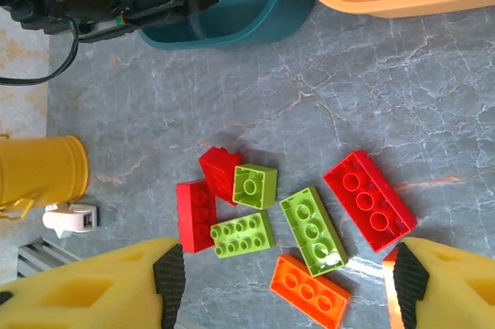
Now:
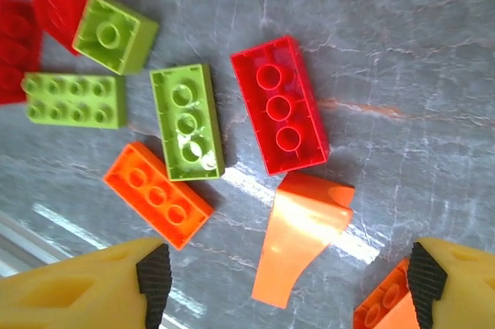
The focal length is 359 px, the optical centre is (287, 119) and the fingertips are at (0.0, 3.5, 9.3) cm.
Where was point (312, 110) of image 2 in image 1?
[388, 195]
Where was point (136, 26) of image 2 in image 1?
[264, 176]
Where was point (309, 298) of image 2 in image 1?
out of view
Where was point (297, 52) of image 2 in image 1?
[367, 158]
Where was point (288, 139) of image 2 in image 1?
[381, 221]
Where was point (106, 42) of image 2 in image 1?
[249, 191]
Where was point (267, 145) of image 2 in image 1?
[367, 230]
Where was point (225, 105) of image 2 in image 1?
[334, 210]
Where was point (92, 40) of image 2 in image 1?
[242, 193]
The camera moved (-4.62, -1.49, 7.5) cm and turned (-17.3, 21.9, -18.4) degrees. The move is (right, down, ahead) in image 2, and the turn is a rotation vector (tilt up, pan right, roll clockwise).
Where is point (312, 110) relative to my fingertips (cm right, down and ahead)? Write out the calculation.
Match in image 1: (388, 195)
Lens distortion: small
With the camera's turn undone = (388, 195) rotated by (17.3, -21.9, 18.4) degrees = (238, 90)
Disparity in x = 238 - 312 = -74 px
Pixels from centre = 238 - 287 = -49 px
Depth = (focal length · move right - pixels from centre · move ahead) / disparity = (359 · (-4.62) - (-49) · 7.5) / (-74) = (-1658.58 - (-367.5)) / (-74) = -1291.08 / (-74) = 17.4 cm
Right of the camera = (x - centre x) · depth / focal length = (312 - 287) · 17.4 / 359 = 1.2 cm
Down from the camera = (y - centre y) · depth / focal length = (110 - 119) · 17.4 / 359 = -0.4 cm
From the fingertips = (right, down, depth) - fingertips = (1.2, -0.4, 17.4) - (0.0, 3.5, 9.3) = (1.2, -3.9, 8.1) cm
Between the fingers? no
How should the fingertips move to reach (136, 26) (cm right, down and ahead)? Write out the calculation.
Match in image 1: (264, 176)
Lens distortion: small
With the camera's turn undone = (264, 176) rotated by (17.3, -21.9, 18.4) degrees = (116, 32)
Disparity in x = 116 - 136 = -20 px
Pixels from centre = 116 - 287 = -171 px
Depth = (focal length · move right - pixels from centre · move ahead) / disparity = (359 · (-4.62) - (-171) · 7.5) / (-20) = (-1658.58 - (-1282.5)) / (-20) = -376.08 / (-20) = 18.8 cm
Right of the camera = (x - centre x) · depth / focal length = (136 - 287) · 18.8 / 359 = -7.9 cm
Down from the camera = (y - centre y) · depth / focal length = (26 - 119) · 18.8 / 359 = -4.9 cm
From the fingertips = (right, down, depth) - fingertips = (-7.9, -4.9, 18.8) - (0.0, 3.5, 9.3) = (-7.9, -8.4, 9.5) cm
Between the fingers? no
